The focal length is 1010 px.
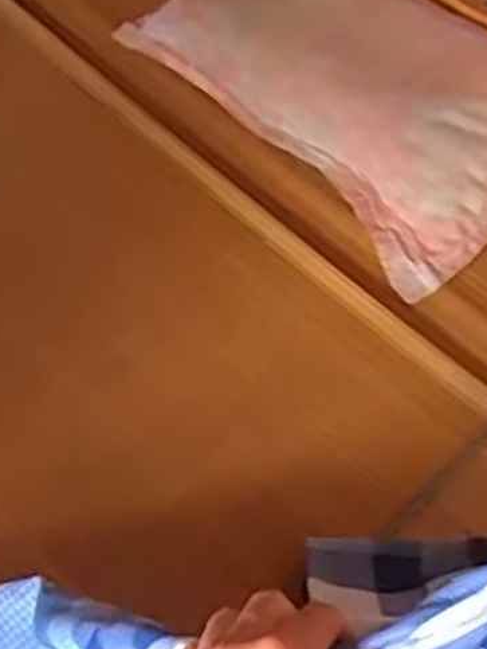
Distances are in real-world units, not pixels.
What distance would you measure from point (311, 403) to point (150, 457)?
0.661 feet

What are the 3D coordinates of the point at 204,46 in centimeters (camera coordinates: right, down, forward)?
(-5.6, -39.5, 149.4)

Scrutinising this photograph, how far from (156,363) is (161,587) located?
0.906 ft

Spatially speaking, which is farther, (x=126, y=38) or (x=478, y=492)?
(x=126, y=38)

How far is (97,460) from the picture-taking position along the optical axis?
1.100 meters

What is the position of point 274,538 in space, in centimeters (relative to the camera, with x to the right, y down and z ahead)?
(3.3, 22.6, 105.1)

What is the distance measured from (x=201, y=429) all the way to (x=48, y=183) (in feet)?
1.569

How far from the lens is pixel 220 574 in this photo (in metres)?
1.040

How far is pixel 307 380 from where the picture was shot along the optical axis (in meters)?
1.191

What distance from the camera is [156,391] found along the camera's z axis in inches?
45.38

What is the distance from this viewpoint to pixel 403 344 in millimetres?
1210

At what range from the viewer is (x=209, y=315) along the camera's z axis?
1.240 m

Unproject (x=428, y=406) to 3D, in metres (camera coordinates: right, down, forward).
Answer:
(0.214, 0.095, 1.168)

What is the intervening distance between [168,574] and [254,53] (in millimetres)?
784

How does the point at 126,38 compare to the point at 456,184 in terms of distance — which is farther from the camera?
the point at 126,38

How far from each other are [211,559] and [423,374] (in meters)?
0.341

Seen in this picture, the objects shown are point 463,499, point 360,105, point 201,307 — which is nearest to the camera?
point 463,499

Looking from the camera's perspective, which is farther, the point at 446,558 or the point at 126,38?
the point at 126,38

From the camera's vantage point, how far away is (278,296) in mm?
1266

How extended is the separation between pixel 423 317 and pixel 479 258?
13.1 cm

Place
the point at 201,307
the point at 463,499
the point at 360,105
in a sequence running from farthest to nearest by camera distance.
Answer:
the point at 360,105 → the point at 201,307 → the point at 463,499

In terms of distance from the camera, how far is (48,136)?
1449mm

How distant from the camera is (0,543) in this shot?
1.053m
